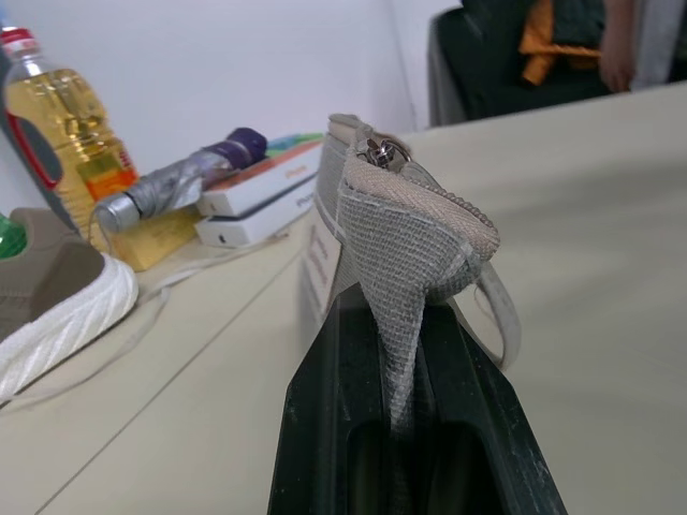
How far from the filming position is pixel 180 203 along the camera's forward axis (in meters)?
0.455

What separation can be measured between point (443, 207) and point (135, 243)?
45.4cm

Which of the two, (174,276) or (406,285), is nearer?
(406,285)

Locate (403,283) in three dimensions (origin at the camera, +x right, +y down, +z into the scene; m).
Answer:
(0.009, 0.004, 0.065)

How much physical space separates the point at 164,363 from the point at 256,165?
11.93 inches

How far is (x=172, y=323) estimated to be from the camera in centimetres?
33.9

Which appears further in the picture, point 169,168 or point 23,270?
point 169,168

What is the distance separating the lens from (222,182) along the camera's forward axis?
1.595 feet

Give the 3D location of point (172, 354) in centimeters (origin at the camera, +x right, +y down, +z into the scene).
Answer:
(-11.9, 6.7, 29.7)

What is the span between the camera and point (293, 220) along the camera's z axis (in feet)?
1.517

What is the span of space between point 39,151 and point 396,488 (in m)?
0.605

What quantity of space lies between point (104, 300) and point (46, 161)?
27.4 cm

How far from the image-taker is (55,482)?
0.218m

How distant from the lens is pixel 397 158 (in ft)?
0.294

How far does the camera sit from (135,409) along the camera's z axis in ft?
0.829

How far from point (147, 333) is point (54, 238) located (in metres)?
0.107

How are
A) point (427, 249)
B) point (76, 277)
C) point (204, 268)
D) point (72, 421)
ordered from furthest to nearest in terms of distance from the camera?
point (204, 268) → point (76, 277) → point (72, 421) → point (427, 249)

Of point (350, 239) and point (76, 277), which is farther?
point (76, 277)

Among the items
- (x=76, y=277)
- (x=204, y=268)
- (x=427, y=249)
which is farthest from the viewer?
(x=204, y=268)

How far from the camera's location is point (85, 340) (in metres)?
0.339

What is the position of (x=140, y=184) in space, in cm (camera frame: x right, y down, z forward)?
(-20.9, -7.9, 43.8)

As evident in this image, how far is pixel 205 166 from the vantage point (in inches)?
19.20

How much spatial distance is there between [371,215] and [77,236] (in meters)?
0.374
